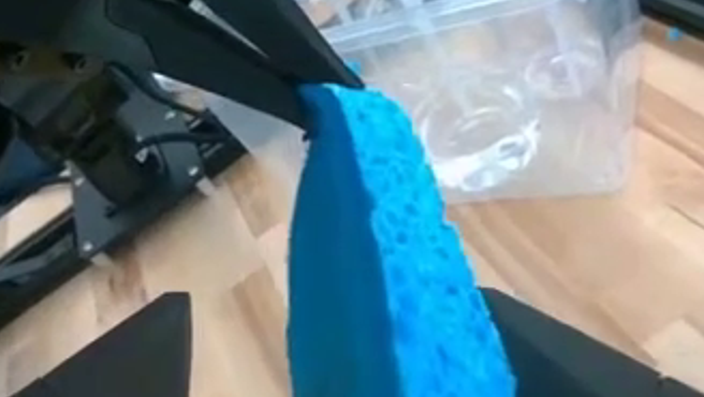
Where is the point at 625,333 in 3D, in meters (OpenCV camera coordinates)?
(0.123, 0.062, 0.333)

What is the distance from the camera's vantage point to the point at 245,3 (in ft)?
0.44

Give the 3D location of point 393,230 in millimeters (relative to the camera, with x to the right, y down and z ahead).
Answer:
(5, 4, 87)

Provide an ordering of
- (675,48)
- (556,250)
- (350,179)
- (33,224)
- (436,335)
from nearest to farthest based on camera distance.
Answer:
(436,335)
(350,179)
(556,250)
(675,48)
(33,224)

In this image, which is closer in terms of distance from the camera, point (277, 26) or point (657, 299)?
point (277, 26)

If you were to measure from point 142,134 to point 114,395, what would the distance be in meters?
0.55

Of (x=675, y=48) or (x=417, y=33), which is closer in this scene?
(x=417, y=33)

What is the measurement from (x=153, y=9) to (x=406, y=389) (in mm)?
100

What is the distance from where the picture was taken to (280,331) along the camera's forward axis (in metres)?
0.42

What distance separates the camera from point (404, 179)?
9.9 centimetres

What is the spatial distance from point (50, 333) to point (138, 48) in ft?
1.52

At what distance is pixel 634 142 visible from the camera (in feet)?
1.33

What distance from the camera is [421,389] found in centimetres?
6.6

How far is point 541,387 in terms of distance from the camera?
0.280 ft

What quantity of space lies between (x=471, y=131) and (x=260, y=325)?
0.581 feet

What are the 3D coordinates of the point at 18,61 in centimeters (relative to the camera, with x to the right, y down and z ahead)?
(-7.3, -3.0, 14.4)

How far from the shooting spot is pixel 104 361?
76 millimetres

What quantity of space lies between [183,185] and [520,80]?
0.31 meters

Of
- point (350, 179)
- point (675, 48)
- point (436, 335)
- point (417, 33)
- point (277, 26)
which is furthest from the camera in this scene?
point (675, 48)

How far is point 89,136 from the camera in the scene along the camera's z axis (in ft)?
1.71

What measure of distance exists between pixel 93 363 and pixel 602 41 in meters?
0.29

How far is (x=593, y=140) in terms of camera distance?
1.197 ft

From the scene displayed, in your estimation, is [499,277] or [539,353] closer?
[539,353]
